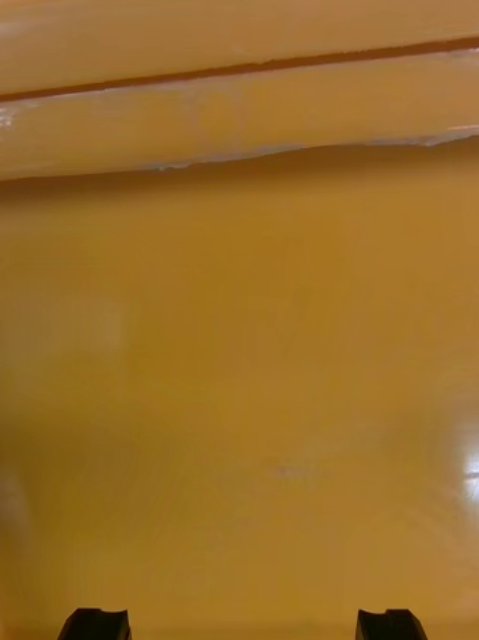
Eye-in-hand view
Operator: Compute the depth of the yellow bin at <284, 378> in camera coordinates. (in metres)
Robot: about 0.207m
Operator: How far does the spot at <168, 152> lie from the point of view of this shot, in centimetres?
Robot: about 11.7cm
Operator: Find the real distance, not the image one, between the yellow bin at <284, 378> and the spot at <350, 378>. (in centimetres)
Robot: about 2.6cm
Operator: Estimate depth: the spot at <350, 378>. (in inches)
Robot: about 8.1in
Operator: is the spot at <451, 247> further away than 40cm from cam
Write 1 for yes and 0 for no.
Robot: 0
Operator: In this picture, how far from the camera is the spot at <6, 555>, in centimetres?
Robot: about 25.1cm
